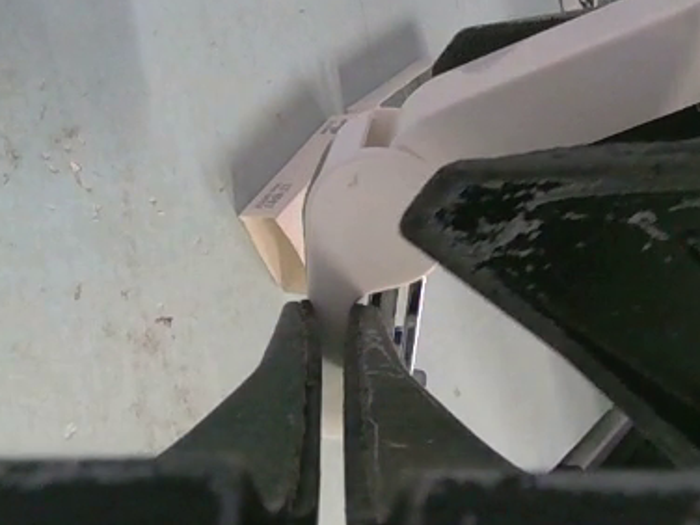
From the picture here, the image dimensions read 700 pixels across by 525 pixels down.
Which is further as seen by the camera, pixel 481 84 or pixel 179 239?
pixel 179 239

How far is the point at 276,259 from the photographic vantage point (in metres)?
0.241

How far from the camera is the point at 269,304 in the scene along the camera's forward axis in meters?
0.245

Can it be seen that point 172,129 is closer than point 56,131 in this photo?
No

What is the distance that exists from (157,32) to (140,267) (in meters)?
0.063

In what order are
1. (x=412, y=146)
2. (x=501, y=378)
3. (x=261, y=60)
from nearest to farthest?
1. (x=412, y=146)
2. (x=261, y=60)
3. (x=501, y=378)

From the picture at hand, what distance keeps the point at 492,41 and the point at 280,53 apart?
4.42 inches

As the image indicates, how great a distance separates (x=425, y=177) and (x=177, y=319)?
108 mm

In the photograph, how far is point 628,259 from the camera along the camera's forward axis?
101 mm

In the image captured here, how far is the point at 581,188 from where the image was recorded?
3.85 inches

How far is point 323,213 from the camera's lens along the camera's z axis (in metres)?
0.136

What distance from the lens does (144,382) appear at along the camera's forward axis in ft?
0.685

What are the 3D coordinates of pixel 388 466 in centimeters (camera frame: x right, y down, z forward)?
(0.4, 1.9, 7.6)

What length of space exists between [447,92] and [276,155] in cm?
12.3

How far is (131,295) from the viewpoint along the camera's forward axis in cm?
20.5

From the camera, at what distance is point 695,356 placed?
106 mm

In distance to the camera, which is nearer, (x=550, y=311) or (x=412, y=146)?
(x=550, y=311)

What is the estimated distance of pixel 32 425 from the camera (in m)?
0.185

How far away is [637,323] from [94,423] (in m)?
0.139

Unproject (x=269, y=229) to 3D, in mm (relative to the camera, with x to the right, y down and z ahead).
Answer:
(-23, -10, 232)

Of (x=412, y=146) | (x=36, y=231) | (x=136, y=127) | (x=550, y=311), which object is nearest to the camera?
(x=550, y=311)

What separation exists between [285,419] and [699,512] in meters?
0.062

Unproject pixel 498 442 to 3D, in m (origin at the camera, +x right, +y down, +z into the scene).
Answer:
(0.066, 0.080, 0.361)
